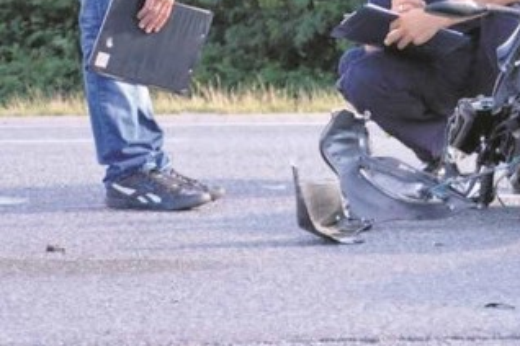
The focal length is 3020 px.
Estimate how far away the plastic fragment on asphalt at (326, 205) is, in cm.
991.0
